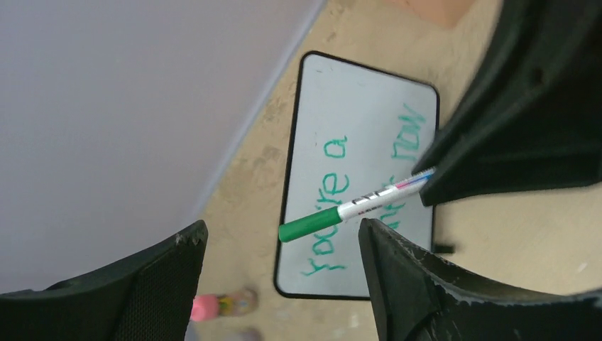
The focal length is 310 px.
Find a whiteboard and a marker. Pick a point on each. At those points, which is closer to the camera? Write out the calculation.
Whiteboard: at (366, 110), depth ≈ 39.4 cm
Marker: at (383, 197), depth ≈ 17.7 cm
Comparison: 17.7 < 39.4
Answer: marker
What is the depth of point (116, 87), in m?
0.534
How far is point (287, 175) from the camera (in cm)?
35.3
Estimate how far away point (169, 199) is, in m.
0.728
